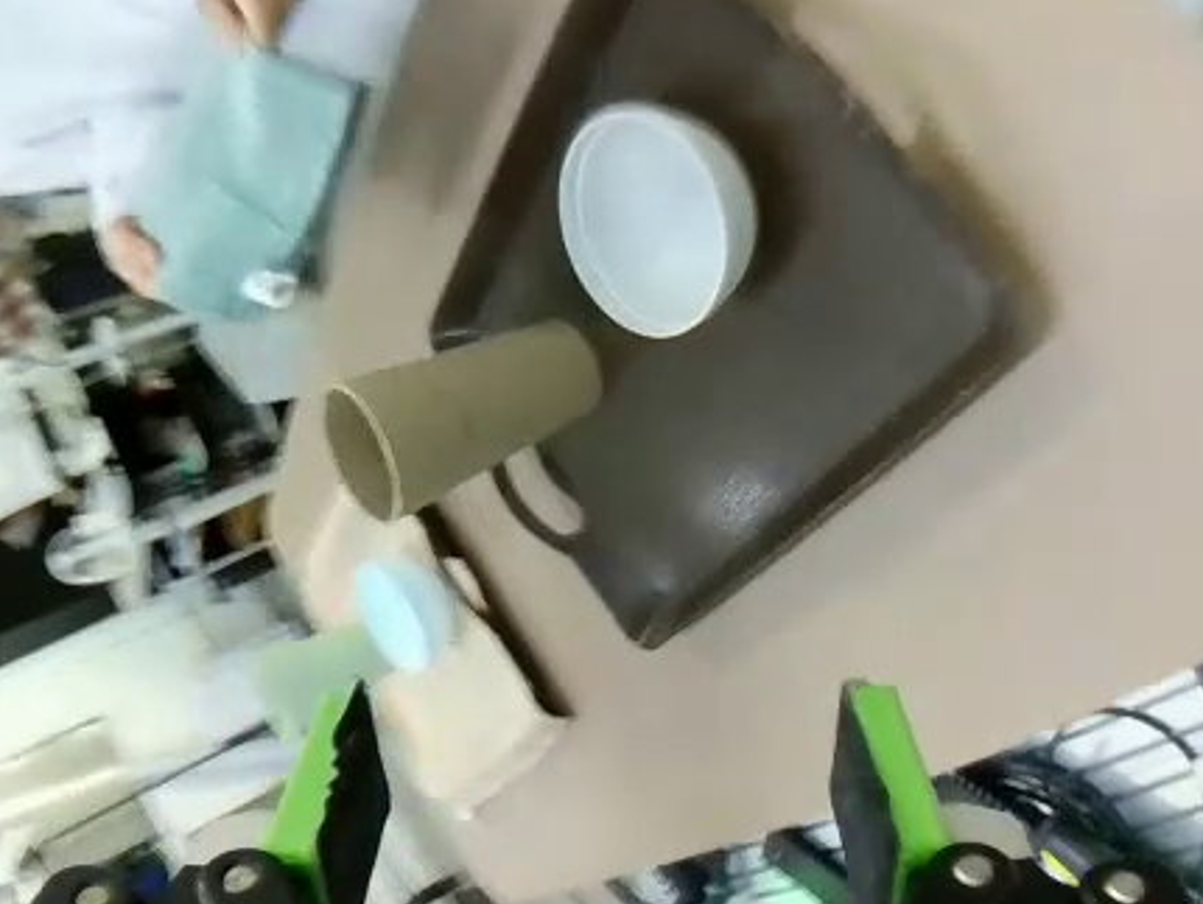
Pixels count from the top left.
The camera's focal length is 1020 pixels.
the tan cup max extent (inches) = 6.7
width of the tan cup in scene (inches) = 2.8
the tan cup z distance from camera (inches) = 21.5
